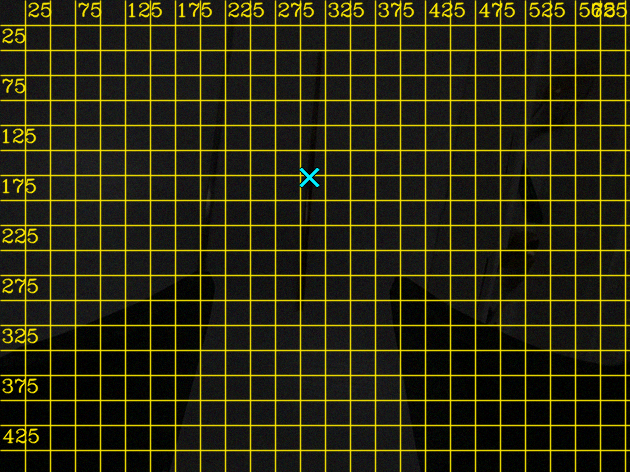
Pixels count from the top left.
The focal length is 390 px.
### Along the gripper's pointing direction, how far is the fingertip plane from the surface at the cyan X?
The surface at the cyan X: 17.9 cm.

